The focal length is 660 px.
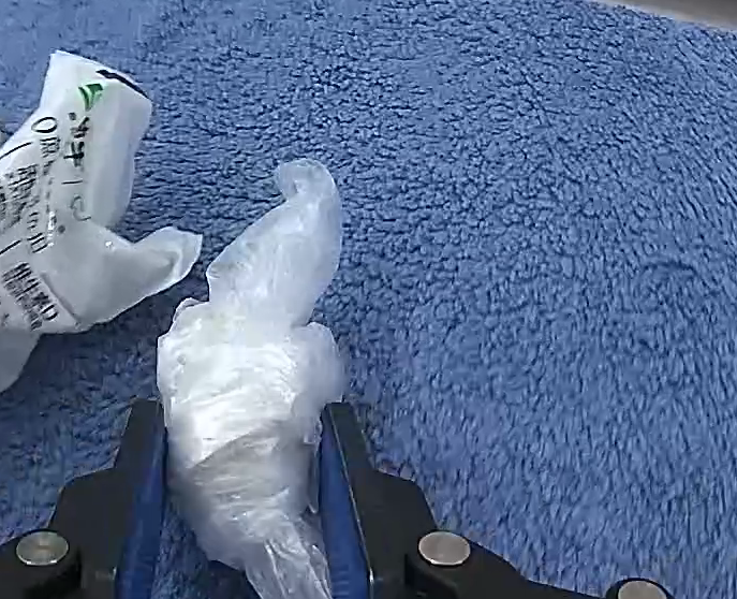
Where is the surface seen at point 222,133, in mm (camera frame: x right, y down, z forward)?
(-42, -49, 186)

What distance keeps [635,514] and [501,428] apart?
0.113 feet

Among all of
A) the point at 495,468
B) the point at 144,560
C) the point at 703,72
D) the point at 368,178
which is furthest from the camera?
the point at 703,72

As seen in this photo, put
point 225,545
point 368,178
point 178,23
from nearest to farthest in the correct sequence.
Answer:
1. point 225,545
2. point 368,178
3. point 178,23

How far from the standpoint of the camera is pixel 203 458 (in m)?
0.104

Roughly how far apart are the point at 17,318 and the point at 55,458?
3.3 centimetres

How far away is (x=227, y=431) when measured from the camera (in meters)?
0.105

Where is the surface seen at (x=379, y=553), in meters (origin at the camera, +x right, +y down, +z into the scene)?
(0.002, 0.032, 0.081)

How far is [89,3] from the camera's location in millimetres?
233

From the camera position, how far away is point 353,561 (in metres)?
0.083

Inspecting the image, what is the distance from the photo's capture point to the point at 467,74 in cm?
19.7

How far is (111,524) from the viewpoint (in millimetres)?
80

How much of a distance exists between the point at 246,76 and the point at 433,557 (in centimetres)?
16.7

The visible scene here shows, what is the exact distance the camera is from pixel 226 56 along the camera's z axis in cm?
20.7

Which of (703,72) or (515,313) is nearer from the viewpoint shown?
(515,313)

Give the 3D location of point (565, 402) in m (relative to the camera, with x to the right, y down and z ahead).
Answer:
(0.043, 0.022, 0.137)

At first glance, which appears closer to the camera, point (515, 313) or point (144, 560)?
point (144, 560)

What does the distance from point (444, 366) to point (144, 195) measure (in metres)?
0.095

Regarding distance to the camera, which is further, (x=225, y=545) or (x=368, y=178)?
(x=368, y=178)

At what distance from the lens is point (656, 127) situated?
0.600 ft

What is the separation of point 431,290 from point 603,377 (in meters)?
0.045

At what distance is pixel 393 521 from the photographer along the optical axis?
0.287 ft

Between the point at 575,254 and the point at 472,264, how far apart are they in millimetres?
27
